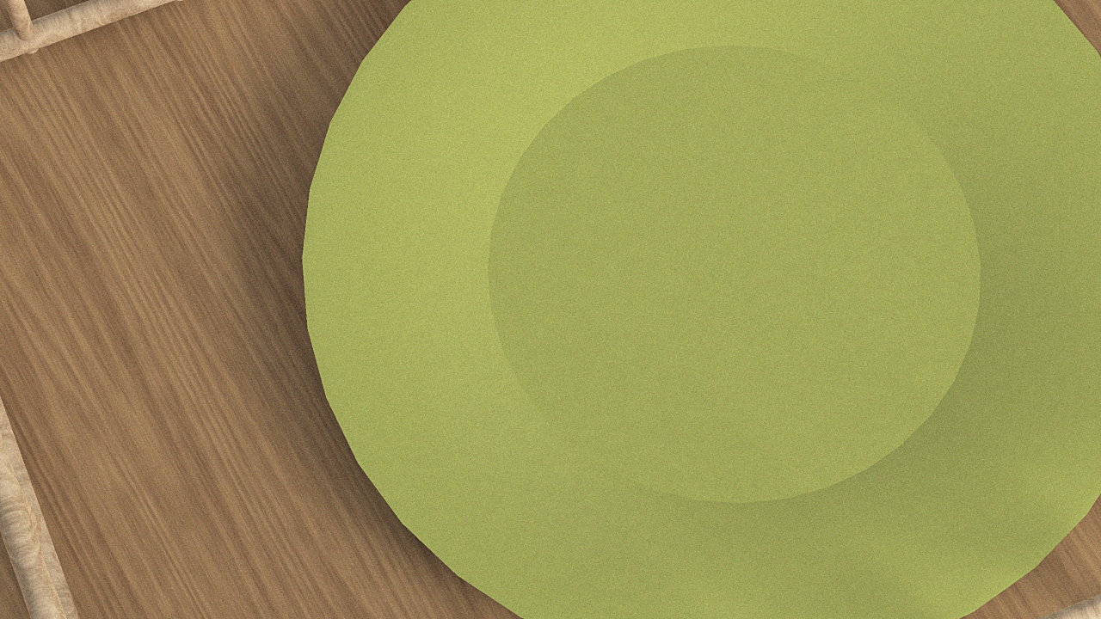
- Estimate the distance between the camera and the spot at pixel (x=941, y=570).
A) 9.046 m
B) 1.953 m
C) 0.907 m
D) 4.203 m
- C
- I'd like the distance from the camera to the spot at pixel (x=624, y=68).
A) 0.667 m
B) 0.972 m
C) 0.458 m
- B
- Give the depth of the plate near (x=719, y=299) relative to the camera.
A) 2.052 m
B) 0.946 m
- B
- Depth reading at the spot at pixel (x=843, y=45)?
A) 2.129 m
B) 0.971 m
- B
